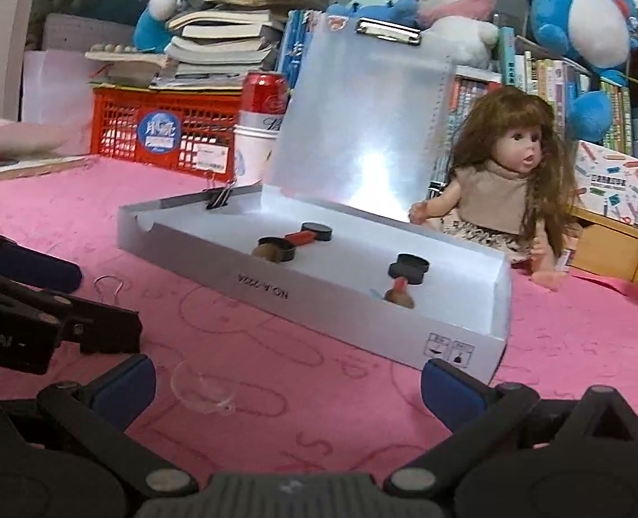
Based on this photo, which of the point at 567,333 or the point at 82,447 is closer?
the point at 82,447

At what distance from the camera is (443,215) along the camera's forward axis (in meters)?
0.550

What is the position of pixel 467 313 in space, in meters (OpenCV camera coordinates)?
(0.124, 0.045, 0.335)

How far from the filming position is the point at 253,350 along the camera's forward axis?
23.5 cm

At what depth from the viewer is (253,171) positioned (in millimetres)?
608

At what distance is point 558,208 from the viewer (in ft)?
1.556

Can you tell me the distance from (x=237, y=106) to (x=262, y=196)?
0.215 m

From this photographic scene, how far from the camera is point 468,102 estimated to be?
57.3 cm

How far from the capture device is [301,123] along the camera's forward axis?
0.595 metres

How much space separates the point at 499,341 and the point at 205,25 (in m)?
0.677

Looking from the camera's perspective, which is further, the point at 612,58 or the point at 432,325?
the point at 612,58

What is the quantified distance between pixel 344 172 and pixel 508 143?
23.2 centimetres

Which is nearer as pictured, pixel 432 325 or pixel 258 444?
pixel 258 444

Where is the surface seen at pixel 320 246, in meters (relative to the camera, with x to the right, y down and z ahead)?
(0.002, -0.013, 0.428)

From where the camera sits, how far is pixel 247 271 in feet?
0.907

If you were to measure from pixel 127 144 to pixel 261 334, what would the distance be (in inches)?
26.11

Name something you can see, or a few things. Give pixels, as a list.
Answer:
- small clear cup (201, 393)

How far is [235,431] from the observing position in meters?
0.171
